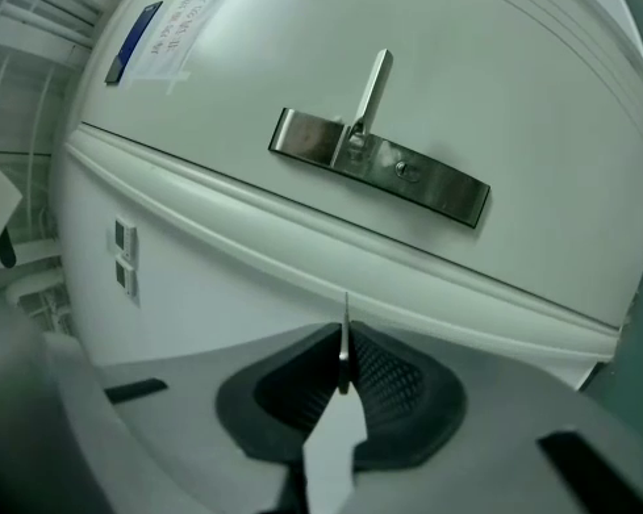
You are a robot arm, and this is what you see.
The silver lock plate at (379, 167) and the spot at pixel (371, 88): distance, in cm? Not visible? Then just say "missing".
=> 10.0 cm.
